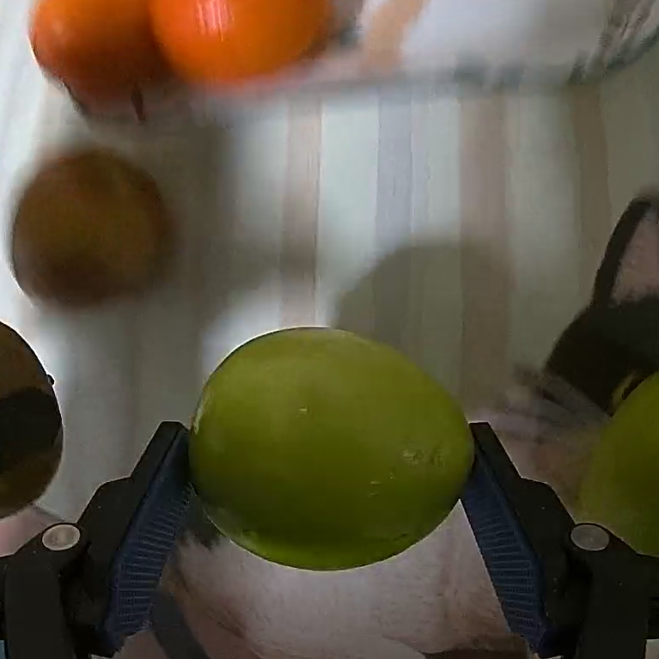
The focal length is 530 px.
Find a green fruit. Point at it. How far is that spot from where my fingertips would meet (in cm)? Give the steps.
Where the fingertips would meet: pixel (327, 442), depth ≈ 12.9 cm
Green fruit: pixel (328, 454), depth ≈ 9.2 cm
Ahead = object depth - fingertip depth = 9.2 - 12.9 = -3.7 cm
Right of the fingertips ≈ 0.0 cm
Down from the fingertips ≈ -0.8 cm
Total distance = √(ahead² + right² + down²) = √((-3.7)² + 0.0² + (-0.8)²) = 3.8 cm
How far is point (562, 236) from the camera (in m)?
0.15
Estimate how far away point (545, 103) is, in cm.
15.5
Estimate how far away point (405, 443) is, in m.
0.10
